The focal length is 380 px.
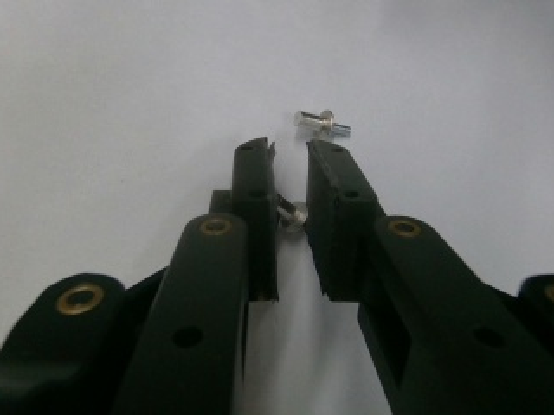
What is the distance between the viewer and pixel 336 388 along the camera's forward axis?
9.6 centimetres

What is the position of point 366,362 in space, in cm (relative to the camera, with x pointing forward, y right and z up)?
(9.9, 2.3, -4.1)

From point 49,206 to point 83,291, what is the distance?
53 millimetres

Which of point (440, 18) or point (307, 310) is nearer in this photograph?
point (307, 310)

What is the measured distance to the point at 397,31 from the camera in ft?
0.44

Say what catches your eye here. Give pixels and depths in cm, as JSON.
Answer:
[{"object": "small silver screw", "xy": [293, 211], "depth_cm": 10.0}]

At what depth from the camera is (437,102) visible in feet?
0.42

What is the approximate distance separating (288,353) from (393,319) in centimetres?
3.5

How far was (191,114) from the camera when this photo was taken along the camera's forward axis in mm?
116

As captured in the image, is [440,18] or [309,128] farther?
[440,18]

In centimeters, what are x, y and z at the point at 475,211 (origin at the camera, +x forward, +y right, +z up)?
(11.6, 6.0, -0.1)

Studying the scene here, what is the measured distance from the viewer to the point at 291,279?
10.3 centimetres

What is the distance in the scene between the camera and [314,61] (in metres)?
0.13

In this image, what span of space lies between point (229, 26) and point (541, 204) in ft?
0.38

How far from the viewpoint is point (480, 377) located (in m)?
0.05

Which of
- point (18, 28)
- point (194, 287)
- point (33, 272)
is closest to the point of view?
point (194, 287)

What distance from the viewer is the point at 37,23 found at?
122 mm

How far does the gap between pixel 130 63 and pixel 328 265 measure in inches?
3.59
